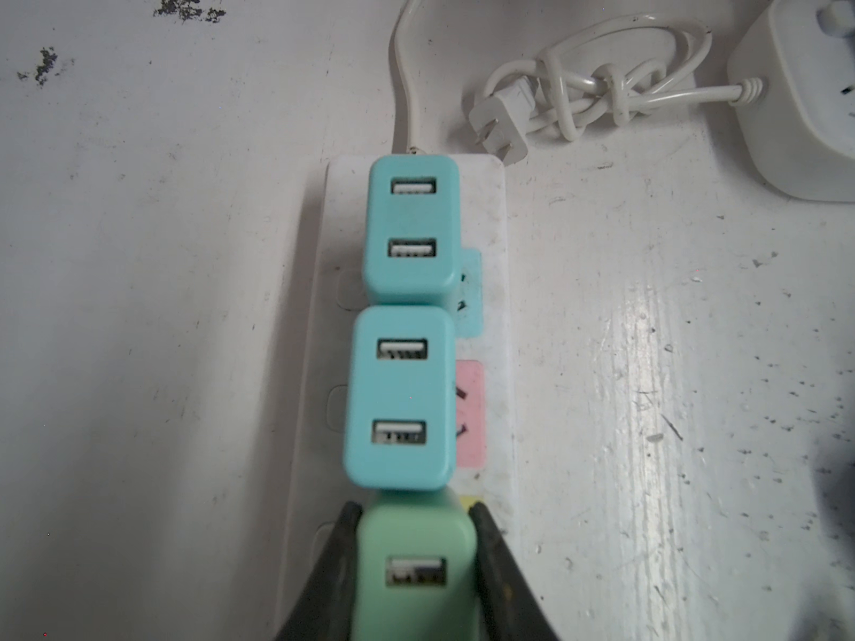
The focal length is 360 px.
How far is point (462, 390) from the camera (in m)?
0.128
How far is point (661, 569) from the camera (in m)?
0.136
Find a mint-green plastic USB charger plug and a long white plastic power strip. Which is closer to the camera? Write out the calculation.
Mint-green plastic USB charger plug: at (414, 577), depth ≈ 7.4 cm
Long white plastic power strip: at (493, 233), depth ≈ 14.5 cm
Compare the depths: 7.4 < 14.5
Answer: mint-green plastic USB charger plug
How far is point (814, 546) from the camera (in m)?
0.136
